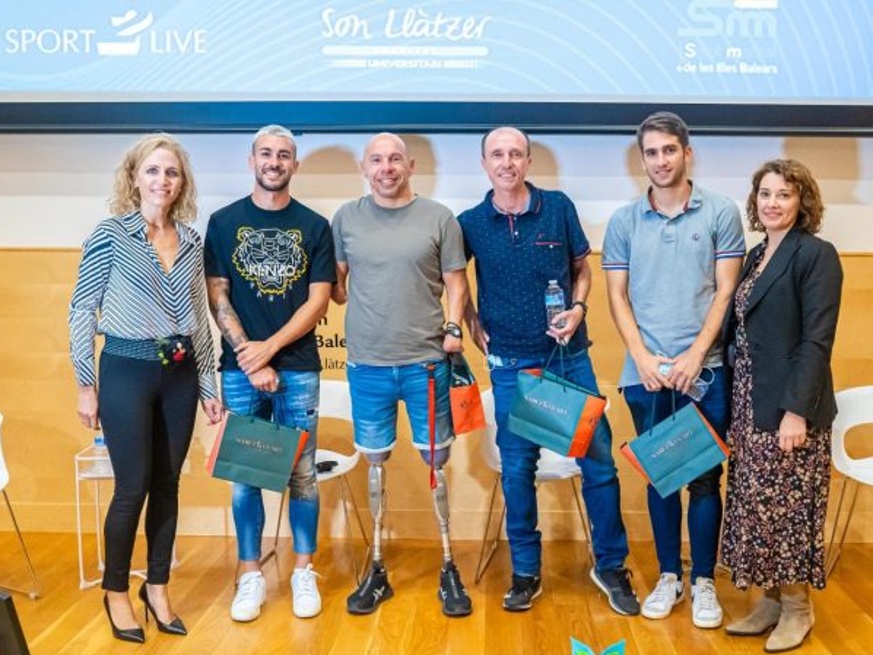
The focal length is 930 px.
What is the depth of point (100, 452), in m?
3.682
